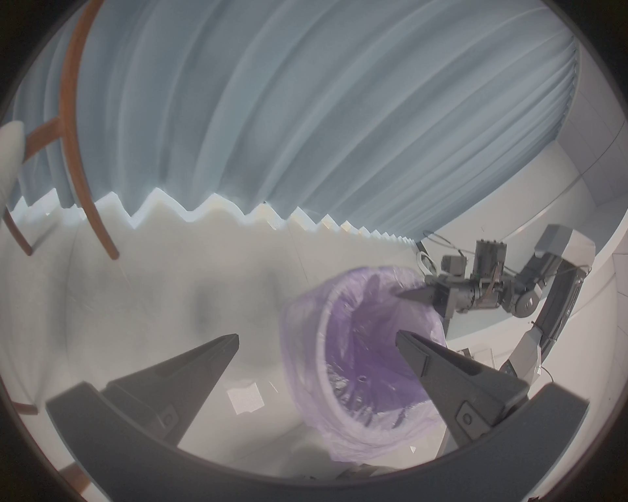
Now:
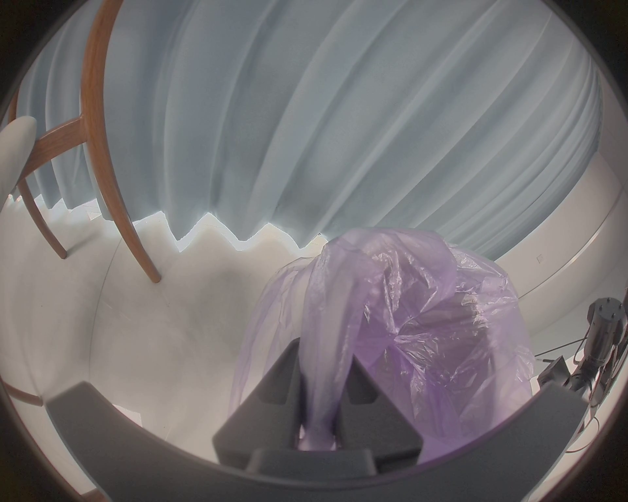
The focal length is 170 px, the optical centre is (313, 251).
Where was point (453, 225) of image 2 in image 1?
[393, 192]
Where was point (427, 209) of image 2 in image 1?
[363, 177]
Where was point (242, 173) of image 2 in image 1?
[186, 148]
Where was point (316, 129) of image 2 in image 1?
[254, 105]
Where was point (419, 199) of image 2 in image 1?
[355, 168]
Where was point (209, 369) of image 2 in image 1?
[172, 330]
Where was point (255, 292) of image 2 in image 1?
[205, 257]
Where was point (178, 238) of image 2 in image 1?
[131, 215]
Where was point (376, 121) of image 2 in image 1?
[306, 98]
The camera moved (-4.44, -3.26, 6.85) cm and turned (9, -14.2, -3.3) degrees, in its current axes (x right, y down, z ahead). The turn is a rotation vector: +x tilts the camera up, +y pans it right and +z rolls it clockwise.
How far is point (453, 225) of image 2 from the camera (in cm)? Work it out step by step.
In image 1: (393, 192)
Lens distortion: too large to triangulate
Depth by eye ≈ 71.5 cm
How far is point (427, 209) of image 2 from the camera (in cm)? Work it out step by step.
In image 1: (363, 177)
Lens distortion: too large to triangulate
Depth by eye ≈ 54.0 cm
